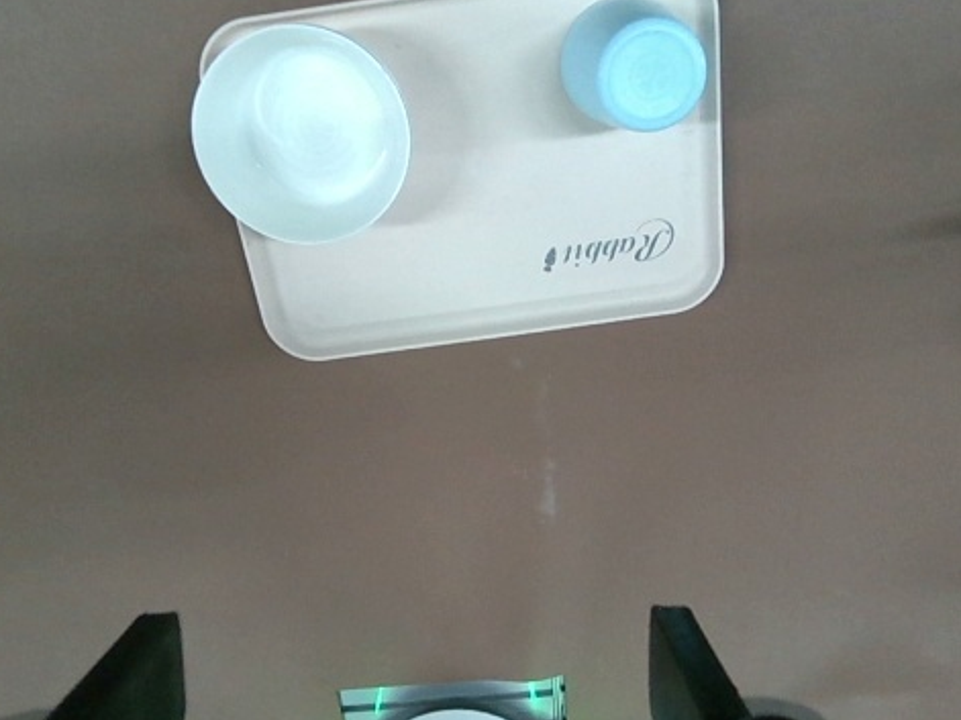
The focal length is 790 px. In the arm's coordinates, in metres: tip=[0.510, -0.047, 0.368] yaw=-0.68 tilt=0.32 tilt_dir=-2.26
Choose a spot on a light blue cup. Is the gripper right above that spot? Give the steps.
Light blue cup: pixel (633, 62)
Where the gripper would land: (451, 190)
Offset right in the picture ≈ 0.096 m
Offset up in the picture ≈ 0.084 m
Picture right, in the arm's axes = (cos(yaw), sin(yaw)) = (cos(-0.68), sin(-0.68)) = (0.778, -0.629)
Picture up, in the arm's axes = (-sin(yaw), cos(yaw)) = (0.629, 0.778)
Move = offset right · picture right + offset up · picture up = 0.096 · (0.778, -0.629) + 0.084 · (0.629, 0.778) = (0.128, 0.005) m
New position = tip + move = (0.510, -0.047) + (0.128, 0.005) = (0.638, -0.042) m
Distance to move = √(0.128² + 0.005²) = 0.128 m
Lined up (within 0.02 m)? 0.128 ≥ 0.02, so no
